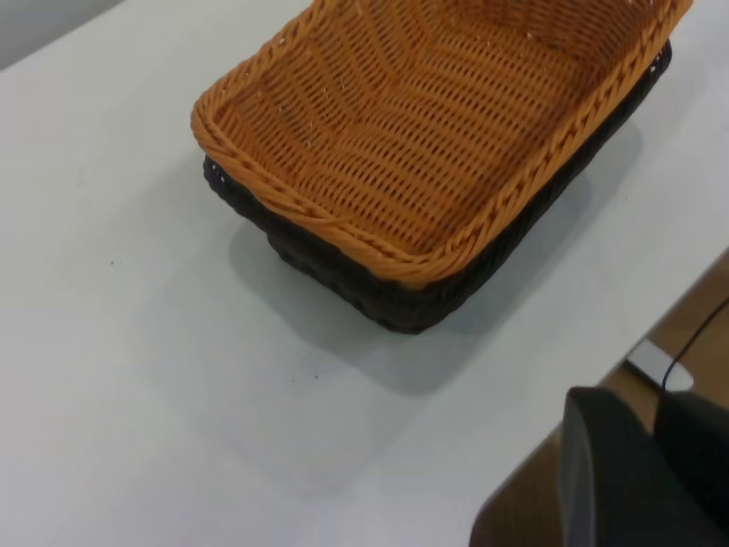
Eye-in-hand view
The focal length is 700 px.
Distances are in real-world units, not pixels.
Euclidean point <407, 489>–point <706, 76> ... 16.8 inches.
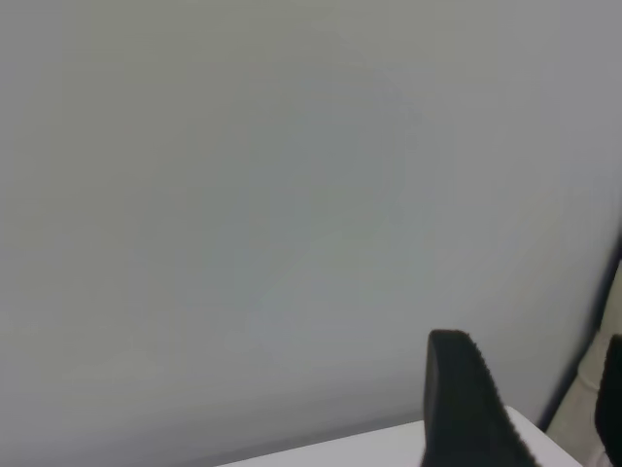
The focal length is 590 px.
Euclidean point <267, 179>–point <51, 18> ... 9.1 inches.
